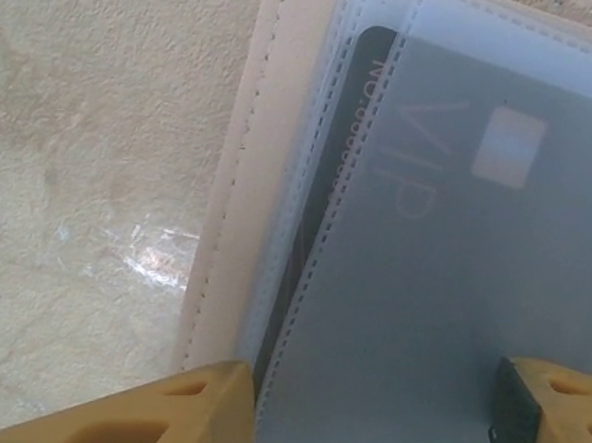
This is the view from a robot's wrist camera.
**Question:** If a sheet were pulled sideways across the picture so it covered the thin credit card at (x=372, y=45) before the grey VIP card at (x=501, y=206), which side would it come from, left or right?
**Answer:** left

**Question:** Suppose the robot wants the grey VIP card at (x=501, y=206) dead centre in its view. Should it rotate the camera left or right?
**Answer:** right

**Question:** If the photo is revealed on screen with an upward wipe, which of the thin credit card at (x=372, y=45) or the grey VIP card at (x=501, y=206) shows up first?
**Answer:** the grey VIP card

